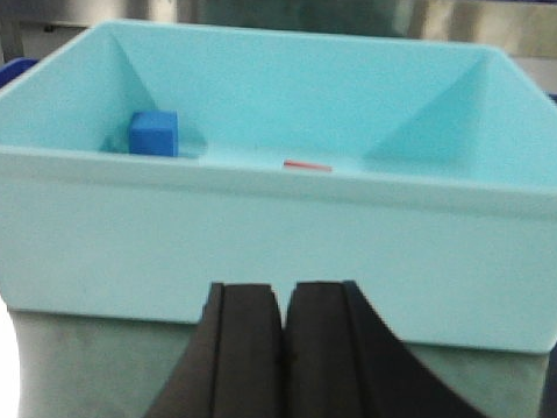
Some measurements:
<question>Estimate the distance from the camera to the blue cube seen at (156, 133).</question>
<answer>17.3 inches</answer>
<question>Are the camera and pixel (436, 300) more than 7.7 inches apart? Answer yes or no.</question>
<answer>yes</answer>
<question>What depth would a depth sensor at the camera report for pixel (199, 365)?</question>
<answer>3.5 inches</answer>
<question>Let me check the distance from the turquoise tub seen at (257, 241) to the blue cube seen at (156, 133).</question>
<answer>7.7 inches</answer>
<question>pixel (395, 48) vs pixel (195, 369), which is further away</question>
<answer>pixel (395, 48)</answer>
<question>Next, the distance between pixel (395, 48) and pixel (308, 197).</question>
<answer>9.4 inches</answer>
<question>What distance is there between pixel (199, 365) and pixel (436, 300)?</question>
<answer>8.9 inches</answer>
